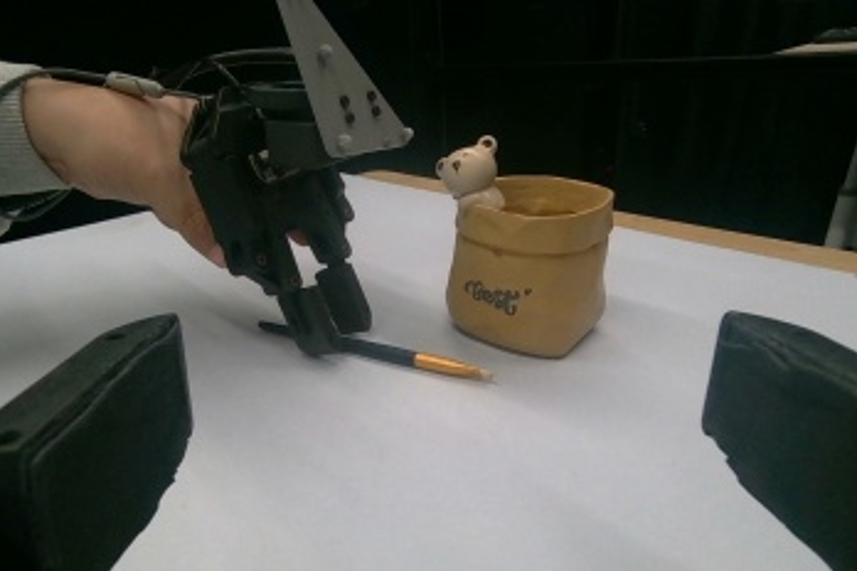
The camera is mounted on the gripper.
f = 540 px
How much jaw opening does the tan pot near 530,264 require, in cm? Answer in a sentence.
A grasp on the tan pot near 530,264 requires a jaw opening of about 7.4 centimetres.
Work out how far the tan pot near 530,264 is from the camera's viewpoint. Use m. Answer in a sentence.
In camera coordinates, the tan pot near 530,264 has a depth of 0.253 metres.
